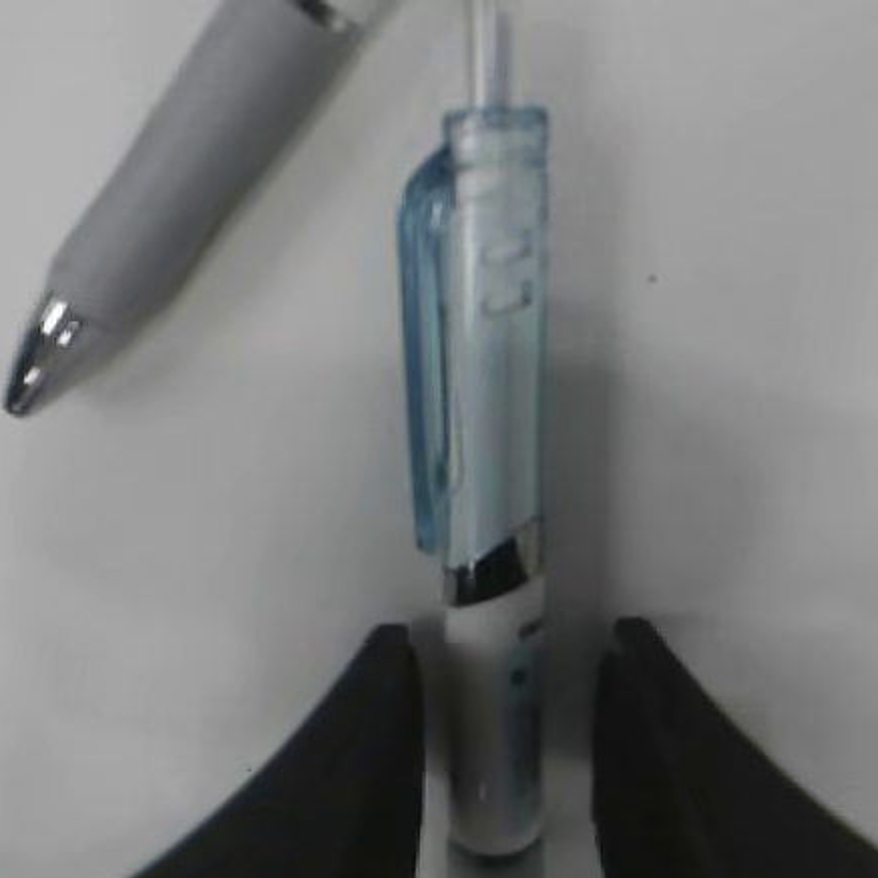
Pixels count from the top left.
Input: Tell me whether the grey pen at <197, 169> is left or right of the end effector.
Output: The side of the gripper that the grey pen at <197, 169> is on is the left.
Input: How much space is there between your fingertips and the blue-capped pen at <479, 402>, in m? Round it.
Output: Distance from the claw tips to the blue-capped pen at <479, 402> is estimated at 0.04 meters.
